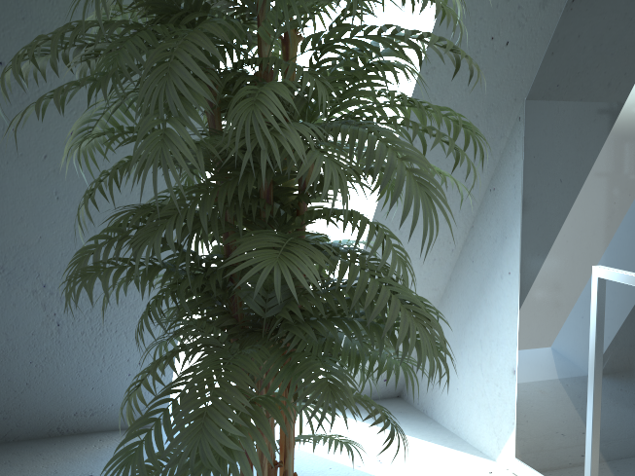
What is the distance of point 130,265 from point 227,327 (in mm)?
264

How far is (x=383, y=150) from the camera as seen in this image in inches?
58.9

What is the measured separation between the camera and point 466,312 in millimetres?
3458

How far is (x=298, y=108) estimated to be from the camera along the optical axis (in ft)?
5.70

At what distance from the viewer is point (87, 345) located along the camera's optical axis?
3.28 metres

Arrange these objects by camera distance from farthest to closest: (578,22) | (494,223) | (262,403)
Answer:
(494,223), (578,22), (262,403)

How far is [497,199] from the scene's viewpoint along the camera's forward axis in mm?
3197

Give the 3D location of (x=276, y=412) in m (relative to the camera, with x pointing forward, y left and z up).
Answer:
(1.57, 0.07, -0.31)

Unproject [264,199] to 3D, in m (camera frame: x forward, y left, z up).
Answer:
(1.75, 0.11, 0.08)

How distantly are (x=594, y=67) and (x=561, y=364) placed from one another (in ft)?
3.20

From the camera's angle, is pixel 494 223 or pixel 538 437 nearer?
pixel 538 437

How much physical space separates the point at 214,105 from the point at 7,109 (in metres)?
0.96

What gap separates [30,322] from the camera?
312 centimetres

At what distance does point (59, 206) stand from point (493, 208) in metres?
1.54

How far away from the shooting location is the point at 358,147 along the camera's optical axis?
1.51 metres

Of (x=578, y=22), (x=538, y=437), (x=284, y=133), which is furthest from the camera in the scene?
(x=538, y=437)

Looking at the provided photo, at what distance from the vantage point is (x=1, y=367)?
324 cm

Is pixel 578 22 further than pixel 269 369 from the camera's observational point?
Yes

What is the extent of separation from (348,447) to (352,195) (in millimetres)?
1326

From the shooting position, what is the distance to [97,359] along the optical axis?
132 inches

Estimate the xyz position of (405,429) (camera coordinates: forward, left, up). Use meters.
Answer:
(3.65, -0.37, -0.81)

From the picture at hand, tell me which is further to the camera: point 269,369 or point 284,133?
point 269,369

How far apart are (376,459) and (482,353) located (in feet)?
1.90
